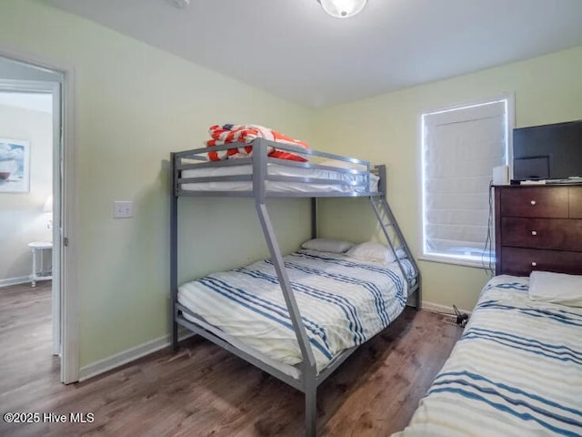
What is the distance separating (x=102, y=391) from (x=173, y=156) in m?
1.62

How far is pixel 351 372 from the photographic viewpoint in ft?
6.21

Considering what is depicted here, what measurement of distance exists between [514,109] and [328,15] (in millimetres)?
1844

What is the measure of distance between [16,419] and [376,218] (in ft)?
10.5

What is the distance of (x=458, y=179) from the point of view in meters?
2.71

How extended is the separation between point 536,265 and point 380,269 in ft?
3.54

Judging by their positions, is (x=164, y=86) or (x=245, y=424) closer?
(x=245, y=424)

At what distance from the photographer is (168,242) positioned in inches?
88.0

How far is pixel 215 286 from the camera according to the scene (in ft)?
6.79

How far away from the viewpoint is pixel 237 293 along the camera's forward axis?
6.31ft

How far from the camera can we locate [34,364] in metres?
1.95

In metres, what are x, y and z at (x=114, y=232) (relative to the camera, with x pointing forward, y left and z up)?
(1.95, 1.24, -0.10)

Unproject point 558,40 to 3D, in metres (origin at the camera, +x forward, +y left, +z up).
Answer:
(2.06, -1.98, 1.31)

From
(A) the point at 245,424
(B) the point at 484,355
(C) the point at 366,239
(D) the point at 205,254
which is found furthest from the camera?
(C) the point at 366,239

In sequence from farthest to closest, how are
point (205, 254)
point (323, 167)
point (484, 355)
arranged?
1. point (205, 254)
2. point (323, 167)
3. point (484, 355)

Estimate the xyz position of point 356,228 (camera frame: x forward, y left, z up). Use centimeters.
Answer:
(336, -80, -13)

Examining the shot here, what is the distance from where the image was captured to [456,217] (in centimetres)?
275

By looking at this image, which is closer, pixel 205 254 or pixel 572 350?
pixel 572 350

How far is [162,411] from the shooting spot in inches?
60.8

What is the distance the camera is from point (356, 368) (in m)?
1.94

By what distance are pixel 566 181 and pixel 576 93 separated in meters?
0.86

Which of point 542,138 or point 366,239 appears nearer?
point 542,138

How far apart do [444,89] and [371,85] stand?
698 millimetres
